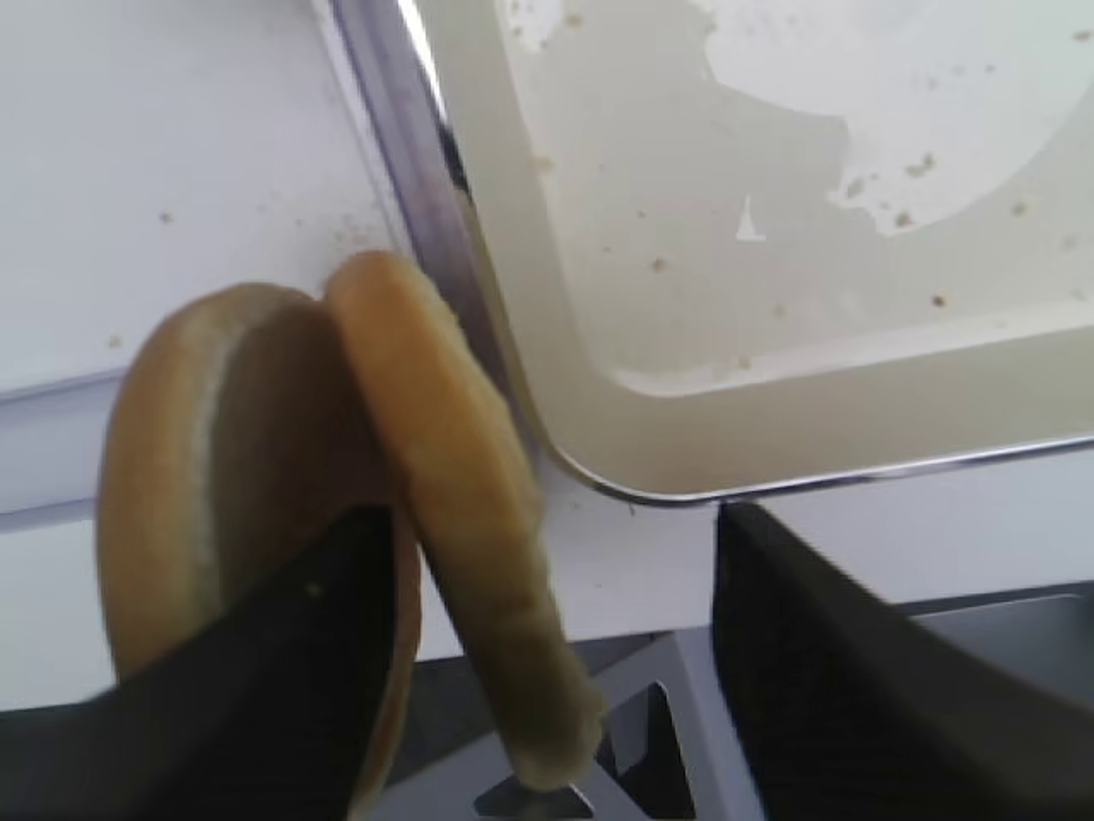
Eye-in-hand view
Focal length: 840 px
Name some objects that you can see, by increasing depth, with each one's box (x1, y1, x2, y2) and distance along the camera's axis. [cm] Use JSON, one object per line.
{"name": "white plastic tray", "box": [419, 0, 1094, 498], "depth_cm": 16.1}
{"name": "white plastic tray", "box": [0, 0, 405, 530], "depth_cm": 16.3}

